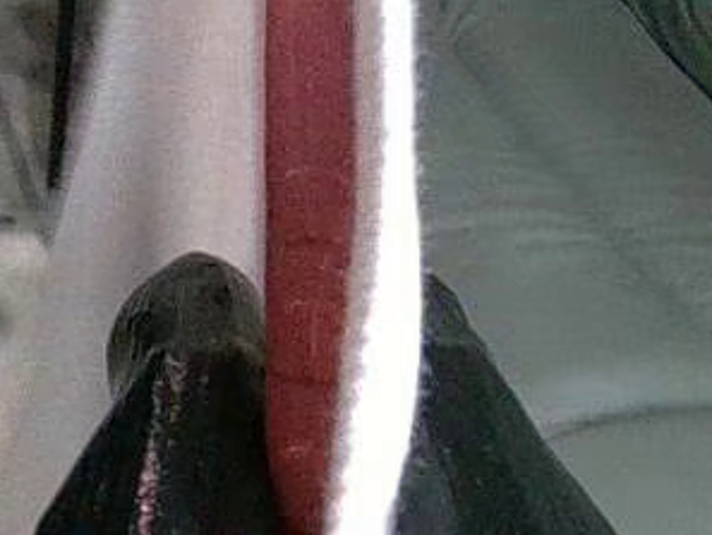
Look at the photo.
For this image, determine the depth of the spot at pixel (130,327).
8.3 cm
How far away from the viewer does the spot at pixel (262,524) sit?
6.3 cm
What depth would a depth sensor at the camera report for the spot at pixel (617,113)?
90.7 cm
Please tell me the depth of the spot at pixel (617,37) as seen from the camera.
101.8 cm
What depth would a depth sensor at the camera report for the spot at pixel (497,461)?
6.6 cm
